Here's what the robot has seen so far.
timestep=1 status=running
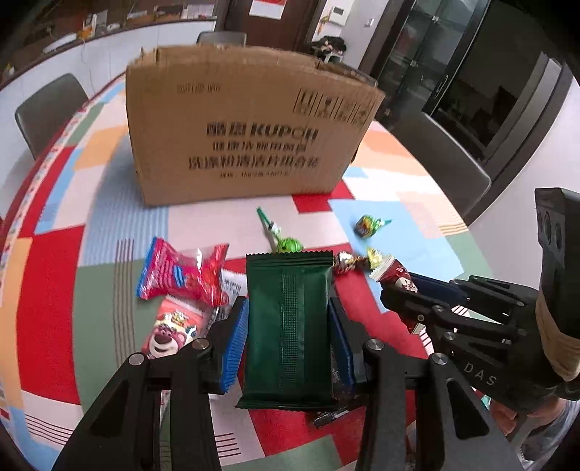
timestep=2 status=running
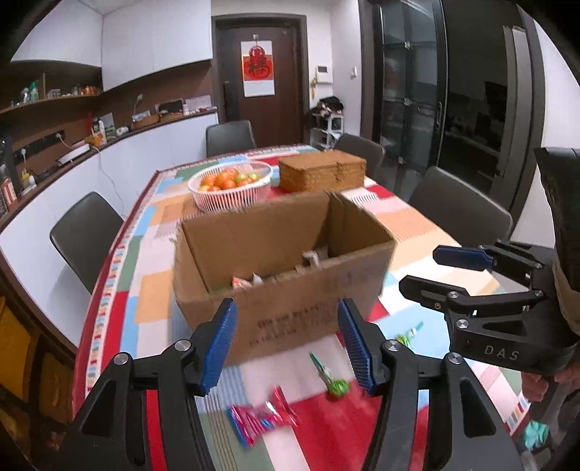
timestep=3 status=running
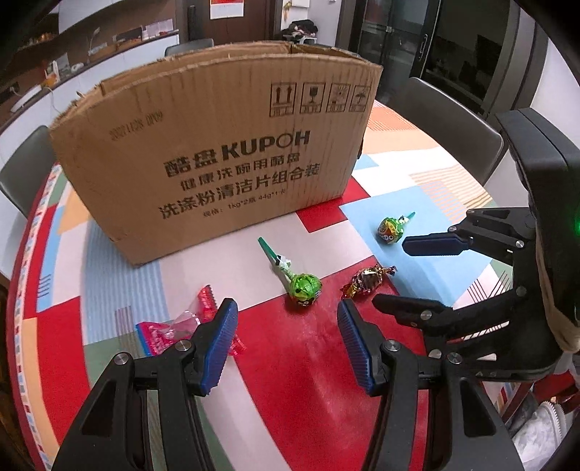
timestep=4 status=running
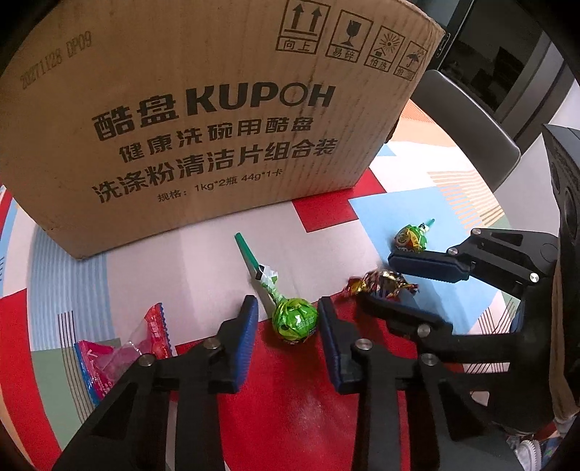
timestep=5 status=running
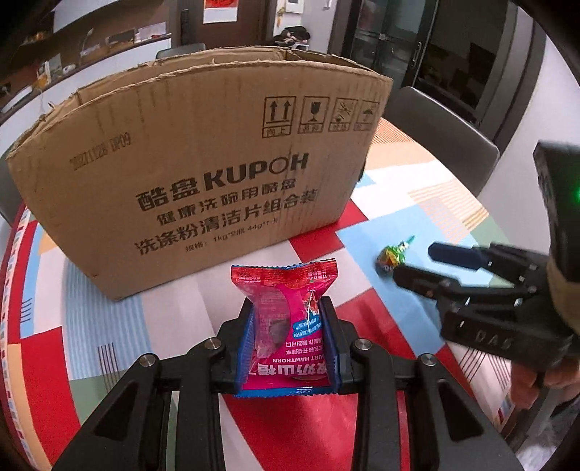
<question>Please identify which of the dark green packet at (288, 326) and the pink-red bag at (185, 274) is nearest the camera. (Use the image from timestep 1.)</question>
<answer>dark green packet</answer>
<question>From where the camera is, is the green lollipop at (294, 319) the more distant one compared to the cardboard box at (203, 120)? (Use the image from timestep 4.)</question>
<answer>Yep.</answer>
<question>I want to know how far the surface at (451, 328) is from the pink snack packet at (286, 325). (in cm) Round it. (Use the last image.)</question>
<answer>8</answer>
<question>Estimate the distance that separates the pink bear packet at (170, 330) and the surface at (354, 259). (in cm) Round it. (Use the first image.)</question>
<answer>18</answer>
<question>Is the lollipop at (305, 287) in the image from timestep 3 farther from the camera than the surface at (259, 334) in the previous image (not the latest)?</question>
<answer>Yep.</answer>
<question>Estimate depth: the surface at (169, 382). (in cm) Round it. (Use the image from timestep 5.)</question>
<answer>6</answer>
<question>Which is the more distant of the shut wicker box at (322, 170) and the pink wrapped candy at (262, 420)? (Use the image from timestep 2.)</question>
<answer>shut wicker box</answer>
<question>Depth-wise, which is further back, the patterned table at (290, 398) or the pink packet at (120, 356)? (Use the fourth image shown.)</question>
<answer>patterned table</answer>
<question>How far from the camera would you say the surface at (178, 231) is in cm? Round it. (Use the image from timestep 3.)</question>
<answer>17</answer>
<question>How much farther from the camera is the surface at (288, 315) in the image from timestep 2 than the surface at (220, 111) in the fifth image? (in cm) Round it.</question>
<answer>14</answer>
